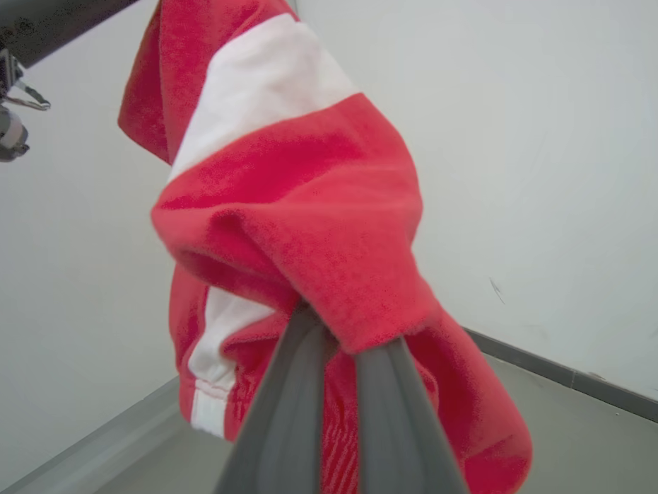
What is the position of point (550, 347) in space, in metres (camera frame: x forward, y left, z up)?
(0.684, -0.445, -0.201)

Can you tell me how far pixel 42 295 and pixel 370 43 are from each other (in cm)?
79.7

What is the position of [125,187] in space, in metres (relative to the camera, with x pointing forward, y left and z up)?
(0.622, 0.364, 0.107)

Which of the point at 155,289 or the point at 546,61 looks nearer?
the point at 546,61

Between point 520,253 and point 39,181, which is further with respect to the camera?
point 520,253

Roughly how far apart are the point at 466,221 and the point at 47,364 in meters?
0.82

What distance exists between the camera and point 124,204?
0.62m

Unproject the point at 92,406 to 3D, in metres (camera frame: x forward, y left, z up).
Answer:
(0.614, 0.441, -0.296)

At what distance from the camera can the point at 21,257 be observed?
52.5 cm

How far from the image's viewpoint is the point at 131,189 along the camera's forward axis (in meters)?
0.63

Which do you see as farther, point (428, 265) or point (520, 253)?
point (428, 265)

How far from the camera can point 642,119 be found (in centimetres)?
49.4

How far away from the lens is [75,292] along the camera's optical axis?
580 millimetres

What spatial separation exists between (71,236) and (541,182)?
806 mm

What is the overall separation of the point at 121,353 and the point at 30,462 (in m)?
0.23

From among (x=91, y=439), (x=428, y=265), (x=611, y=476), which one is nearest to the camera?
(x=611, y=476)

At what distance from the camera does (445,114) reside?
0.71m

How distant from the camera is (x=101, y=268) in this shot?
60.4 cm

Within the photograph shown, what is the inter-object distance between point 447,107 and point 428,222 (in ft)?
0.79

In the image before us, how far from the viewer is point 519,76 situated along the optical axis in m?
0.59

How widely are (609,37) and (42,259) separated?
0.91 m

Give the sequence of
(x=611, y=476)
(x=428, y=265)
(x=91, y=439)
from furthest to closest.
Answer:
(x=428, y=265)
(x=91, y=439)
(x=611, y=476)

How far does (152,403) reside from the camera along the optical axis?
709 mm
